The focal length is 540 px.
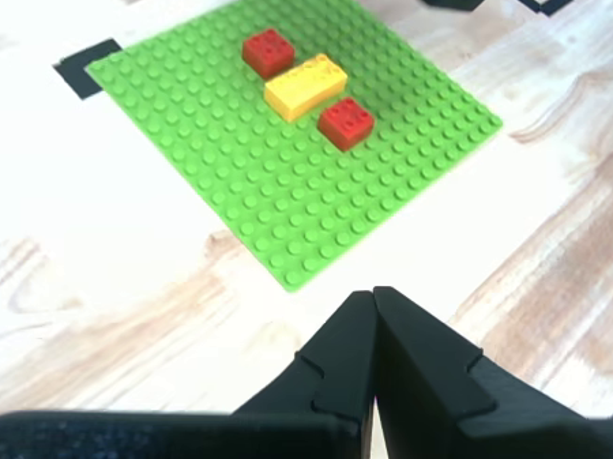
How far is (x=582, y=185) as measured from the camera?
0.445m

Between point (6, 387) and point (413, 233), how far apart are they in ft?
0.913

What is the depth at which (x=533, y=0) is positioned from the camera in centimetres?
57.2

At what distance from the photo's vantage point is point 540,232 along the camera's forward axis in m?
0.415

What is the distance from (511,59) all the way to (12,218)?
457mm

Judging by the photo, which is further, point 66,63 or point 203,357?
point 66,63

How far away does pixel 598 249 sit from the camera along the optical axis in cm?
41.4

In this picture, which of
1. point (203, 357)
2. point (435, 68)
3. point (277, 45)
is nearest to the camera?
point (203, 357)

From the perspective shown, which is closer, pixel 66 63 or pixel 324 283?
pixel 324 283

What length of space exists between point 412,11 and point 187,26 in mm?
224

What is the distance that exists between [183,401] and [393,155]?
24.2 cm

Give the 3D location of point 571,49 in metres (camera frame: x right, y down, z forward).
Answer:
(0.275, -0.186, 0.538)

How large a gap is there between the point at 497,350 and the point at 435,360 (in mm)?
316

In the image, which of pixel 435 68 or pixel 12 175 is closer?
pixel 12 175

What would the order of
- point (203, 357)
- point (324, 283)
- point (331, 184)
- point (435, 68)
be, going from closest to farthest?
point (203, 357) → point (324, 283) → point (331, 184) → point (435, 68)

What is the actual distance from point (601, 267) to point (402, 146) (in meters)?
0.181

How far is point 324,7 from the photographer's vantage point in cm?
51.0

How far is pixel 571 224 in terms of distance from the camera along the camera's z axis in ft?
1.388

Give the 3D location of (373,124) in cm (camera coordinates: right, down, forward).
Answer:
(5.4, -8.4, 42.4)

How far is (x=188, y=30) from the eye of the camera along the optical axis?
0.471 meters

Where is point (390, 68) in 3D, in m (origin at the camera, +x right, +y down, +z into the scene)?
(0.076, -0.146, 0.479)

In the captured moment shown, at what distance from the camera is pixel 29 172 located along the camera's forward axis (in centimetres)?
37.8

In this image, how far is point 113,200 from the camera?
14.82 inches
